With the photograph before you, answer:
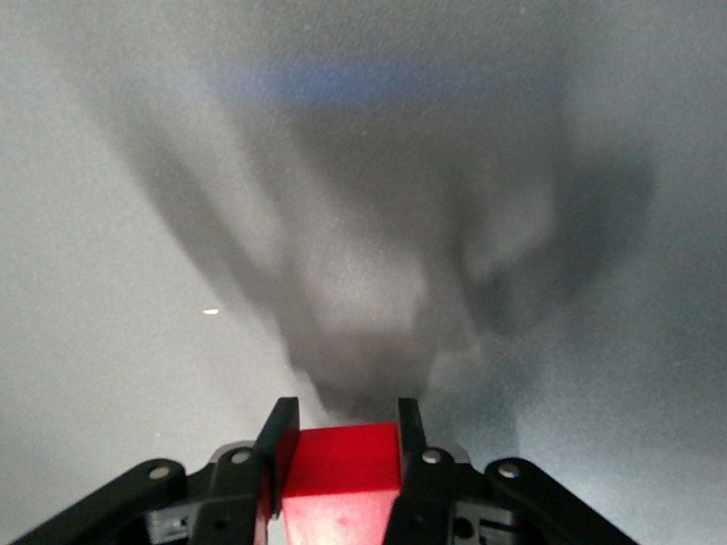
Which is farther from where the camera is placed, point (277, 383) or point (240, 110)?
point (277, 383)

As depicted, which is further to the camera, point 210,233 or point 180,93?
point 210,233

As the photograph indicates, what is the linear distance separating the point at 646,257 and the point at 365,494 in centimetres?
10.6

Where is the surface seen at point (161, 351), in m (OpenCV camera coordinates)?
(-0.077, 0.029, 0.164)

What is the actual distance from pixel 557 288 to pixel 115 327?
15.3 cm

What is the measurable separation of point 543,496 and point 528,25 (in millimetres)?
105

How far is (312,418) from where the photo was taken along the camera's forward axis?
18.1 centimetres

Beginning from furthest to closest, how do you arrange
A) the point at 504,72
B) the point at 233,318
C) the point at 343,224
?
the point at 233,318
the point at 343,224
the point at 504,72

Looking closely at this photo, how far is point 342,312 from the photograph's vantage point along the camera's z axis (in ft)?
0.485

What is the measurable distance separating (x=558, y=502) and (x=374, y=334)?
7.5cm

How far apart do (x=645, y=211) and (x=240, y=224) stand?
0.377 feet

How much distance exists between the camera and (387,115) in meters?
0.110

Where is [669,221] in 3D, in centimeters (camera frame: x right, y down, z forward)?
(8.4, -1.5, 12.1)

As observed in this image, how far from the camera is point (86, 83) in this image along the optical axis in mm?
109

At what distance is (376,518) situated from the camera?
0.125 meters

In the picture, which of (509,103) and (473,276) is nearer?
(509,103)

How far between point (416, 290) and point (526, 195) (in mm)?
44

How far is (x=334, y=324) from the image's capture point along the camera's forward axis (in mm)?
151

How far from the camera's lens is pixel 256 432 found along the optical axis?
0.189 metres

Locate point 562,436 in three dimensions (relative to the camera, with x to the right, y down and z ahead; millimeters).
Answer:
(80, 67, 179)

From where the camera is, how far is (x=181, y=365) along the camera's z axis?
0.168 meters

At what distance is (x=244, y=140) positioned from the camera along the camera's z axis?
0.379 ft

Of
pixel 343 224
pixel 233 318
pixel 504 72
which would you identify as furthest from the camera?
pixel 233 318
